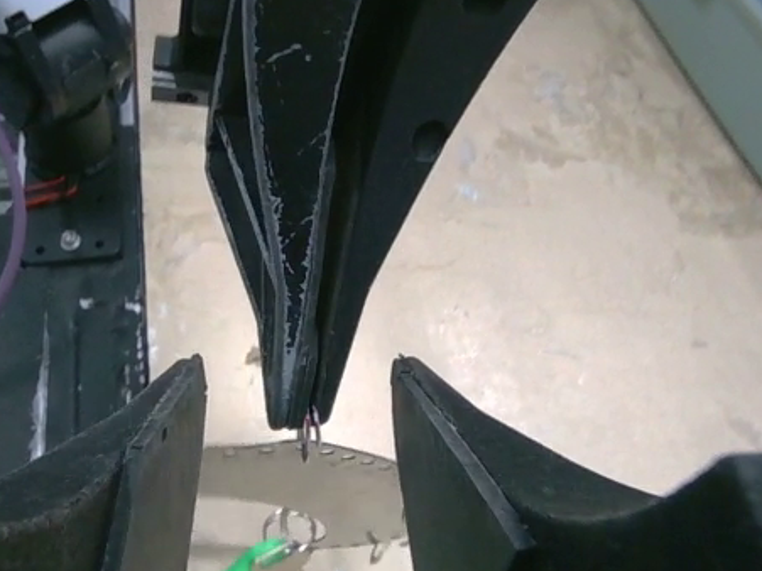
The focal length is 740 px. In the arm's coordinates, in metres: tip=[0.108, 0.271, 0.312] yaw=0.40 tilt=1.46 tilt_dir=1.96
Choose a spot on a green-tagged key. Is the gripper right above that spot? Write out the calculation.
Green-tagged key: at (272, 563)
Where the gripper would land: (294, 407)
Offset right in the image ≈ -0.002 m
Offset up in the image ≈ 0.019 m, after correcting for the viewing angle (in raw pixels, the point is below the landing spot)
Image right, in the arm's axes = (cos(yaw), sin(yaw)) = (cos(0.40), sin(0.40)) = (0.921, 0.389)
Image up, in the arm's axes = (-sin(yaw), cos(yaw)) = (-0.389, 0.921)
Move = offset right × image right + offset up × image up = -0.002 × (0.921, 0.389) + 0.019 × (-0.389, 0.921) = (-0.009, 0.017) m
Goal = tip + move = (0.108, 0.271) + (-0.009, 0.017) = (0.099, 0.288) m
Distance to move = √((-0.009)² + 0.017²) = 0.019 m
Lined up (within 0.02 m)? 0.019 < 0.02, so yes
